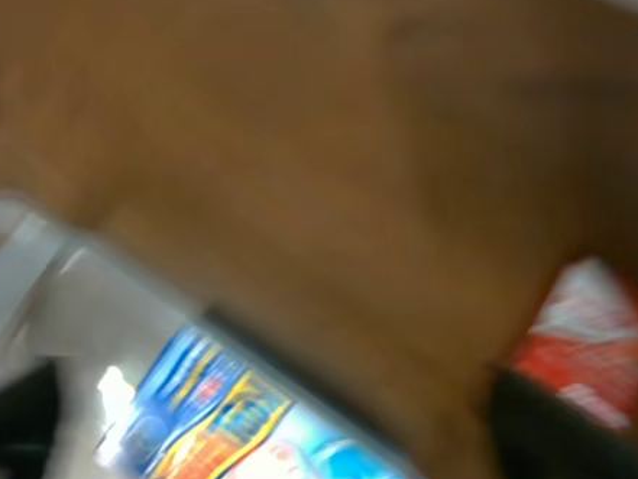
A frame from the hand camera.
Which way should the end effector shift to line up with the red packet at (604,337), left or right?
Right.

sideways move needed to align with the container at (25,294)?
It's 18.6 cm left.

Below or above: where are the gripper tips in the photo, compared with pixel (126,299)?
The gripper tips appear below pixel (126,299) in the photo.

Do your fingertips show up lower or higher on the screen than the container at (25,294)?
The fingertips are lower in the picture.

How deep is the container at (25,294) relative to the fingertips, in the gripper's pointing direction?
That'd be 22.1 cm.

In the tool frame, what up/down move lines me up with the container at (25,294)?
Move 11.9 cm down.

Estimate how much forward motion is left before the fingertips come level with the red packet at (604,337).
That'd be 16.6 cm.

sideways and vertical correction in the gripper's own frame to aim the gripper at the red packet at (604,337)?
Move 20.6 cm right and 11.4 cm down.

